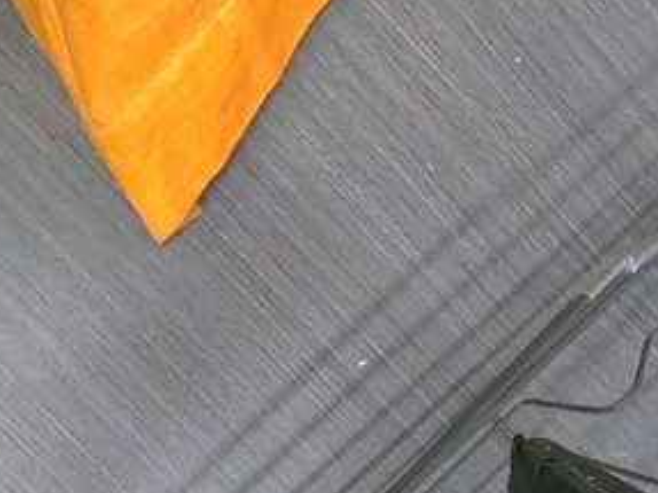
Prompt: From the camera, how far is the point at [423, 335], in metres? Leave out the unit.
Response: 0.394

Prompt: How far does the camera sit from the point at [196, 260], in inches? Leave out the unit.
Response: 14.8

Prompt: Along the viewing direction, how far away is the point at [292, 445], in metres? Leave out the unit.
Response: 0.376

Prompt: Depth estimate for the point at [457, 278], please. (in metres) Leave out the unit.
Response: 0.400

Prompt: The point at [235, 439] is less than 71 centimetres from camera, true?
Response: Yes.

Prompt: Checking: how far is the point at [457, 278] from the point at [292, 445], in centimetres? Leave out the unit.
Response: 10.3

